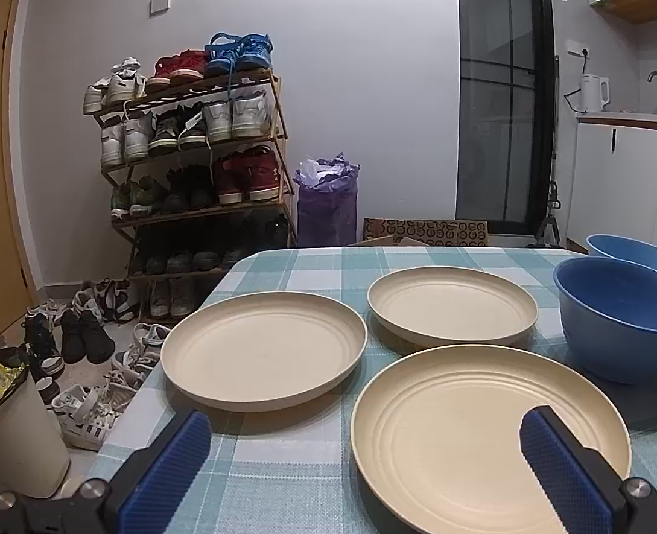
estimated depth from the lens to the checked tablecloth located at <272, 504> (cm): 19.4
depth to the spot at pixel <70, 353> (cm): 110.4
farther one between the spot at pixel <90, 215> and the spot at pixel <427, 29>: spot at pixel <90, 215>
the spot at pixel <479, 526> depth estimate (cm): 15.8
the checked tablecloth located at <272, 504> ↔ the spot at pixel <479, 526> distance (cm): 12.6
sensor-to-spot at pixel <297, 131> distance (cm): 133.9
